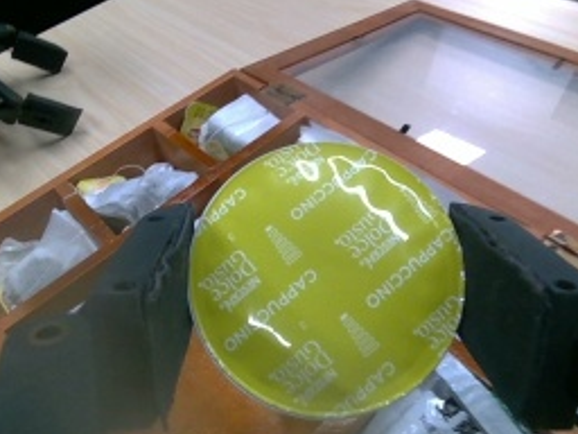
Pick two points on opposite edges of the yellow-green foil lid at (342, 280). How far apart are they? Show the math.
Physical size ≈ 4.7 cm
Edge pixels: (190, 280), (461, 280)
Apparent size = 461 − 190 = 271 px
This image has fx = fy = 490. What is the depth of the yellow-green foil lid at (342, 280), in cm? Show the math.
Distance = focal length × physical size / apparent size = 490 × 4.7 / 271 = 8.5 cm
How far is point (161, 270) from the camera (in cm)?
7.4
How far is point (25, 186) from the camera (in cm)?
34.5
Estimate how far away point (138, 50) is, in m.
0.45
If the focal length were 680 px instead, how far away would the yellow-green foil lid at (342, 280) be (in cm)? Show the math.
Distance = focal length × physical size / apparent size = 680 × 4.7 / 271 = 11.8 cm
